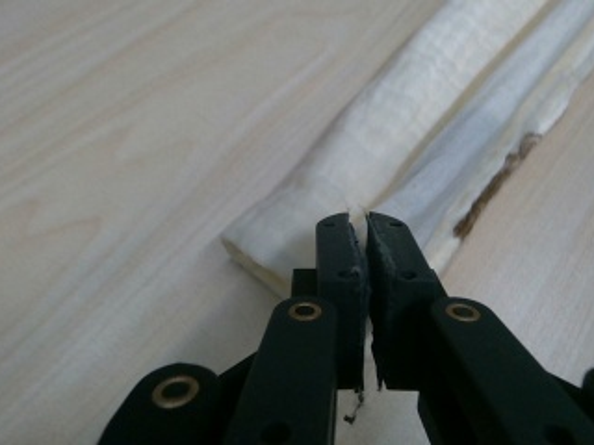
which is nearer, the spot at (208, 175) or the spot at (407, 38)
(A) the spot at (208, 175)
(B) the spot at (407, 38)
A
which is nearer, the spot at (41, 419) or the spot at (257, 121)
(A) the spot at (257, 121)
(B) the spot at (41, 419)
B
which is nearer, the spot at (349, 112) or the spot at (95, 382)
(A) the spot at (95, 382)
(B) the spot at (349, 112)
A
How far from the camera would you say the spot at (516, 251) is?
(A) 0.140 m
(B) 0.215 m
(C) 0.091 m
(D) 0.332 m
A
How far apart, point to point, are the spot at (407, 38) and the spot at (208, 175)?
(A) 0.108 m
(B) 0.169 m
A
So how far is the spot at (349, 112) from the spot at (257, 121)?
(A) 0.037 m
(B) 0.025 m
A
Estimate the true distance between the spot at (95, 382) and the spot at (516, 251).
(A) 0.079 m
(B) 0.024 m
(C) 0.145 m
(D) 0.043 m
C
